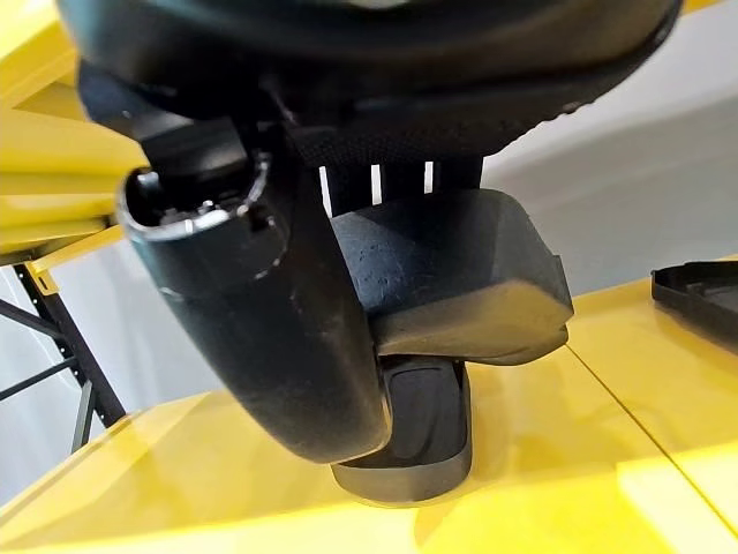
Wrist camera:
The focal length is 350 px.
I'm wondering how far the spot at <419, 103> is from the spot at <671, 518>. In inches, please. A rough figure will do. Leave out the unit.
10

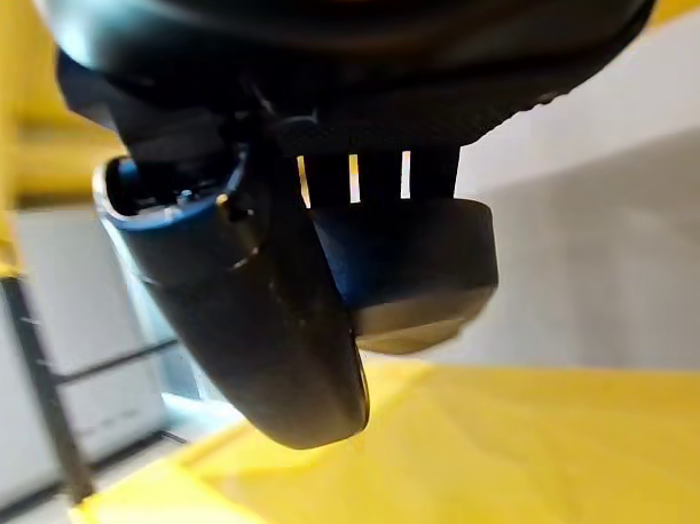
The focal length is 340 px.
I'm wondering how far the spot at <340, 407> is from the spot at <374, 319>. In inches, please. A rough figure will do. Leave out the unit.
1

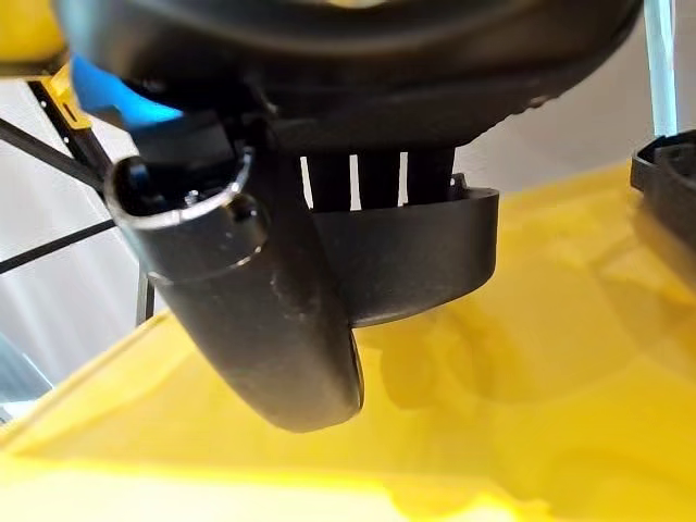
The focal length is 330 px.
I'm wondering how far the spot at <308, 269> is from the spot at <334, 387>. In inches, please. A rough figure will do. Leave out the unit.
1

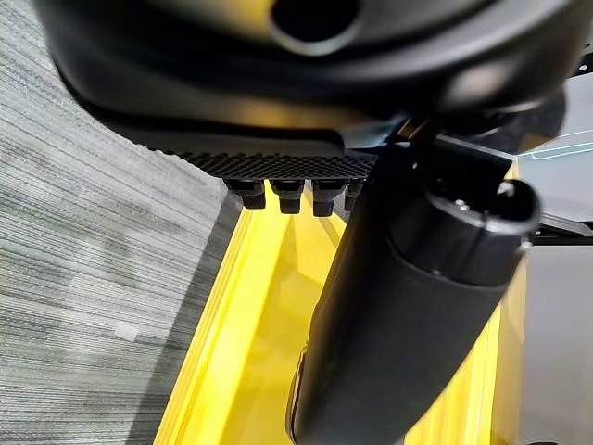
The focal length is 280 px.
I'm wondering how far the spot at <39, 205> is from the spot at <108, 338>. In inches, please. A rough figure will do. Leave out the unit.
10

